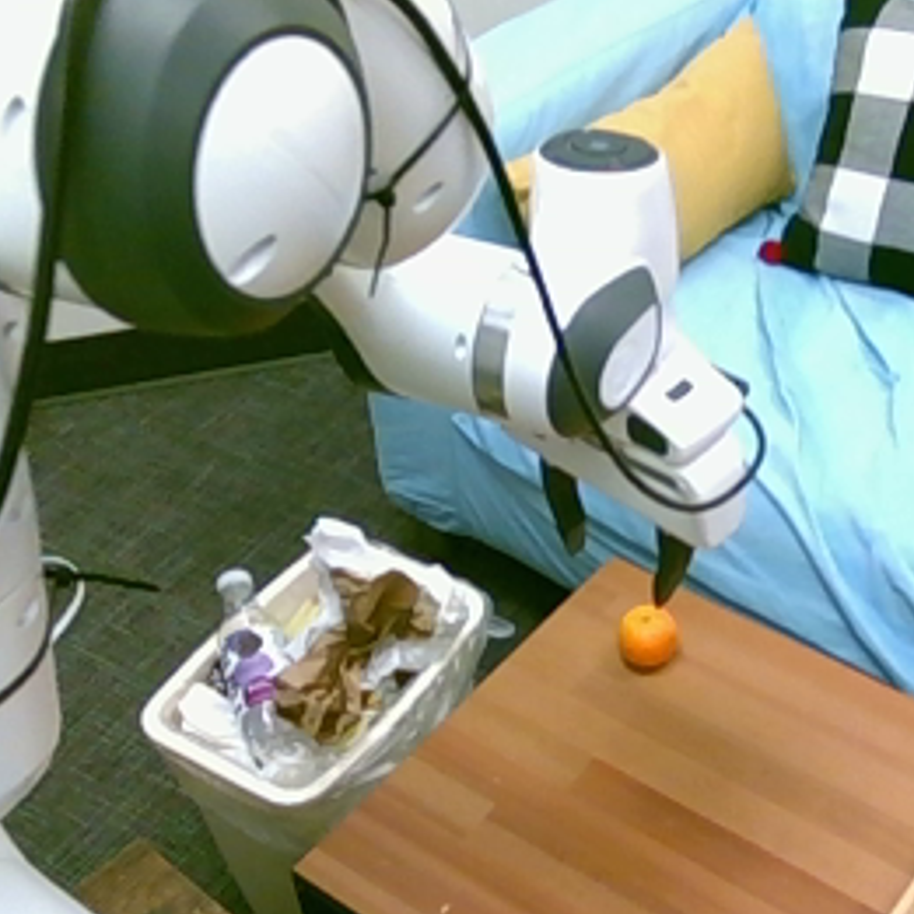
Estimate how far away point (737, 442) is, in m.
0.91
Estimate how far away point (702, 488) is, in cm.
90.2
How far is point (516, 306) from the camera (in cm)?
77.2
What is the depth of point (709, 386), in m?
0.90
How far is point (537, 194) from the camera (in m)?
0.81
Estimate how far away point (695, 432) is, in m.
0.88
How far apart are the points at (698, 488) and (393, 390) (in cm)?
20.6
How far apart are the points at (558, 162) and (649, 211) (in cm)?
5.8
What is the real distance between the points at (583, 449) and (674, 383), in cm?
11.0
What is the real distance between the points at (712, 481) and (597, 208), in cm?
19.9
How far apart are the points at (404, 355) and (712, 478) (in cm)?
21.9
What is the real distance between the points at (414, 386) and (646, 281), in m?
0.14
